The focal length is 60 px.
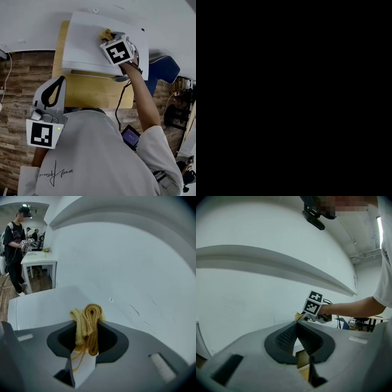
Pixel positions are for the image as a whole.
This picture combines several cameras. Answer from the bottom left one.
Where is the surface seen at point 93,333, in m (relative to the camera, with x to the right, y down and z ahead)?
(-0.006, 0.066, 0.085)

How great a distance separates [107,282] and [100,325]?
0.983 ft

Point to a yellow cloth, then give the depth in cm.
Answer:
(88, 322), 9.0 cm

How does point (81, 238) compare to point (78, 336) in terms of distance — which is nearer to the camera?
point (78, 336)

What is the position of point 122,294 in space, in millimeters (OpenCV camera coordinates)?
(135, 4, 317)

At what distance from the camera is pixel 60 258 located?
70.9cm

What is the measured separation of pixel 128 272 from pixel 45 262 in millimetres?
1157

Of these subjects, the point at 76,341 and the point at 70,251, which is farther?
the point at 70,251

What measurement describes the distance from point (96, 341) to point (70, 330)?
0.164 ft

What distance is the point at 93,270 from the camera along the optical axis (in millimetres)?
395

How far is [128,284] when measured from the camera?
0.29 metres

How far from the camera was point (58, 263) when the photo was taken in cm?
79.0

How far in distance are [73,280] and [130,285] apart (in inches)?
21.25

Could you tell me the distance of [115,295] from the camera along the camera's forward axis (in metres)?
0.34

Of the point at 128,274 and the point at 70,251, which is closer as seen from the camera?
the point at 128,274

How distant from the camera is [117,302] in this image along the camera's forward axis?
1.118 feet

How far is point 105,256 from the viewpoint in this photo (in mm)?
316

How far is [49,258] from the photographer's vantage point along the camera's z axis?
70.5 centimetres
